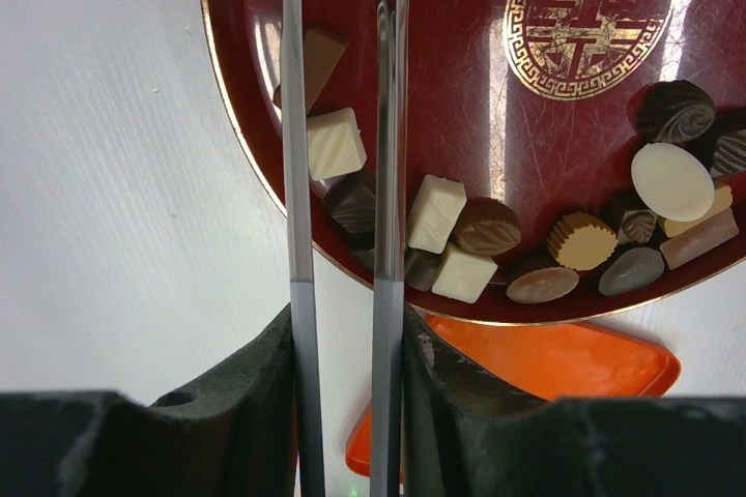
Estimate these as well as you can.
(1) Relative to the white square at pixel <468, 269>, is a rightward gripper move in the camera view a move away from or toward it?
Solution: toward
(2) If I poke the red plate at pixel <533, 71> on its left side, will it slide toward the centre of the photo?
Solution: no
